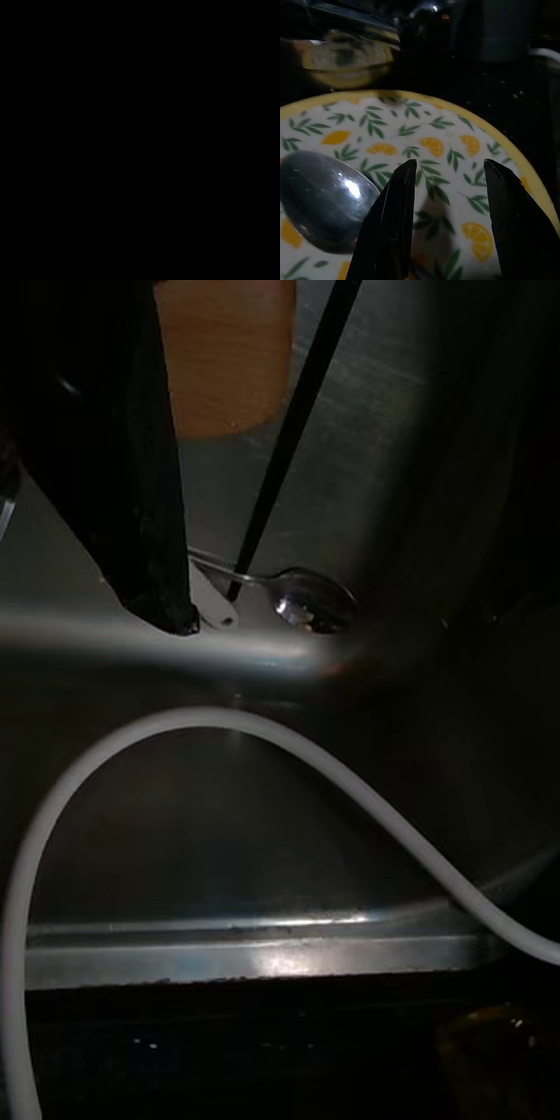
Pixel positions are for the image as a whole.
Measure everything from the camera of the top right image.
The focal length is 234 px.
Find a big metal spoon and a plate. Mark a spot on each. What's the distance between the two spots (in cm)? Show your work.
Big metal spoon: pixel (326, 198), depth ≈ 12.3 cm
Plate: pixel (439, 131), depth ≈ 17.8 cm
Gap in the image plane ≈ 7.2 cm
Depth gap = 17.8 − 12.3 = 5.5 cm
Total distance = √(gap in the image plane² + depth gap²) = √(7.2² + 5.5²) = 9.1 cm
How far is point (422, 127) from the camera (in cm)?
18.1
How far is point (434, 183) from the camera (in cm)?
14.6
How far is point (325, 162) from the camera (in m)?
0.137
